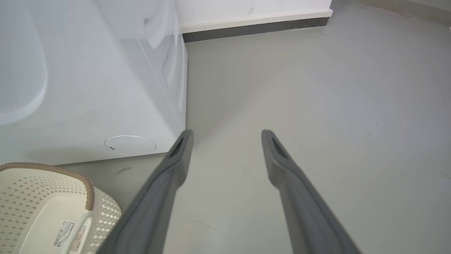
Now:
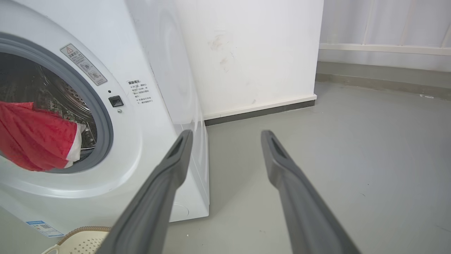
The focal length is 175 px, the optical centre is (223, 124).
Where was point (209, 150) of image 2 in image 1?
[188, 72]
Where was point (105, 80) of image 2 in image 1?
out of view
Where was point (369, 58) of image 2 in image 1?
out of view
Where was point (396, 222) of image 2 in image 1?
[402, 169]
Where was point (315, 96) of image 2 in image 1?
[330, 12]
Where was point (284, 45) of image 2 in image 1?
out of view
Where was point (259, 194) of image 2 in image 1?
[247, 128]
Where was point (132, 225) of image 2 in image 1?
on the gripper
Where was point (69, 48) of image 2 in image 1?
out of view
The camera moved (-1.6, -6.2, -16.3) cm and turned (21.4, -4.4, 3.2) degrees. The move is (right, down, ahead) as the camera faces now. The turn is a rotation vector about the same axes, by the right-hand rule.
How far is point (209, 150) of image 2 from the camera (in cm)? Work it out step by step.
Same point in image 1: (188, 72)
Lens distortion: small
With the camera's turn undone = (188, 72) rotated by (-21.4, 4.4, -3.2) degrees = (202, 141)
Disparity in y = 141 - 150 = -9 px, too small to triangulate
Estimated depth ≈ 91.2 cm
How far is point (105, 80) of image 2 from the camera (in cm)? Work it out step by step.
Same point in image 1: out of view, so can't triangulate
Estimated depth ≈ 32.8 cm
